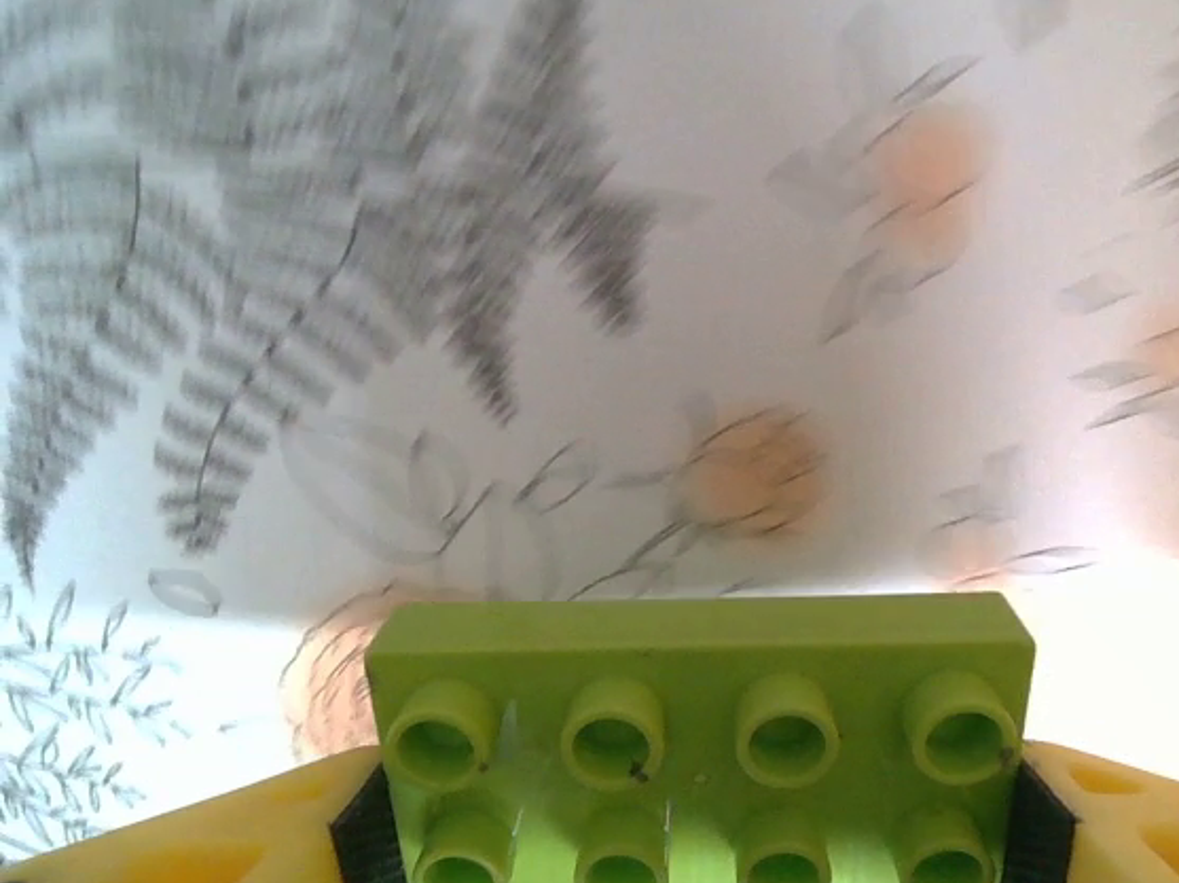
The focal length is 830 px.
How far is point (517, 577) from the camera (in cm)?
11.2
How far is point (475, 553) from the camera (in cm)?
11.1
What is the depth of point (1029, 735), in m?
0.12
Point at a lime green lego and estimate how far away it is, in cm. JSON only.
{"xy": [773, 752], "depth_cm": 8.3}
